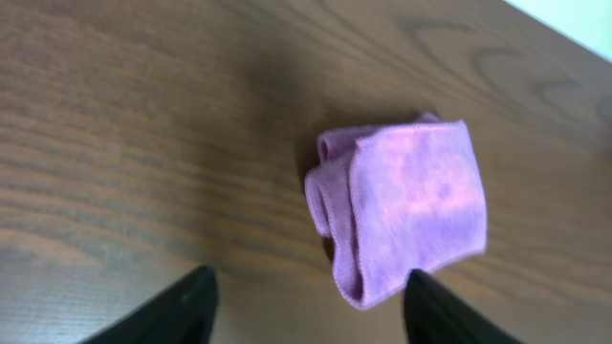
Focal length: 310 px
The TCP must translate sideways to align with the purple cloth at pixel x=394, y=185, by 5.9cm to the right.
The fingertips would come level with the purple cloth after a forward move of 11.8cm.
